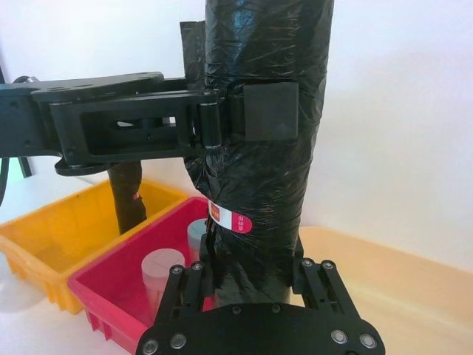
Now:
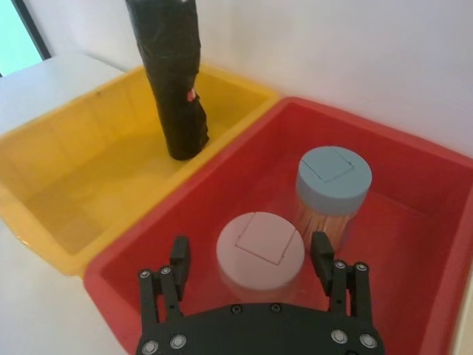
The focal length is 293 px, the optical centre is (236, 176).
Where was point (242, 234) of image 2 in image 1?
[152, 255]
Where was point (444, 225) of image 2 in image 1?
hidden
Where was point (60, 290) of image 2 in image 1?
[38, 314]
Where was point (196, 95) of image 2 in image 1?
[139, 196]
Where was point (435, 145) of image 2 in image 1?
hidden
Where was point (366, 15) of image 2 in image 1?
hidden
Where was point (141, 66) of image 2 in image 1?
[106, 180]
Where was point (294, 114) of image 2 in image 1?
[197, 205]
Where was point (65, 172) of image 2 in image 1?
[45, 247]
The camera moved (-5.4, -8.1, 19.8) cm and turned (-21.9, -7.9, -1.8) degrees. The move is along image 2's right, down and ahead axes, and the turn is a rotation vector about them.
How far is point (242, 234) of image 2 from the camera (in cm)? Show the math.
Match in image 1: (152, 255)
Lens distortion: small
With the camera's turn undone = (152, 255) rotated by (21.9, 7.9, 1.8) degrees = (196, 138)
Shift in y = 138 − 234 = -96 px
Pixels from centre = 138 − 176 = -38 px
Depth = (focal length × move down − pixels from centre × move ahead) ÷ shift = (293 × (-8.1) − (-38) × 19.8) ÷ (-96) = (-2373.3 − (-752.4)) ÷ (-96) = -1620.9 ÷ (-96) = 16.9 cm
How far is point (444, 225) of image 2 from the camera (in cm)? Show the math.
Match in image 1: hidden, so can't triangulate
Depth ≈ 22.0 cm
